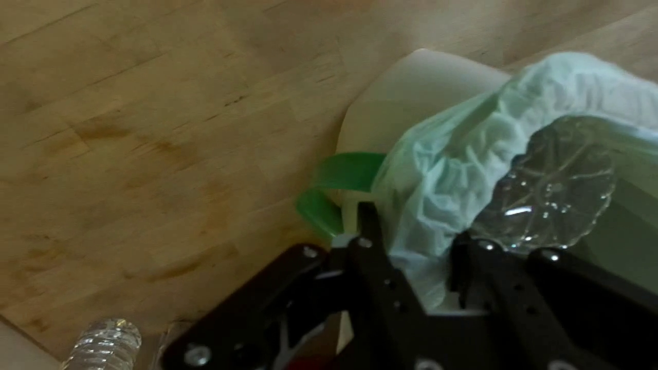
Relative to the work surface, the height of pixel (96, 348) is 4.1cm.
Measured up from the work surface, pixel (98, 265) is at 0.0cm.
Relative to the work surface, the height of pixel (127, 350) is 3.4cm.
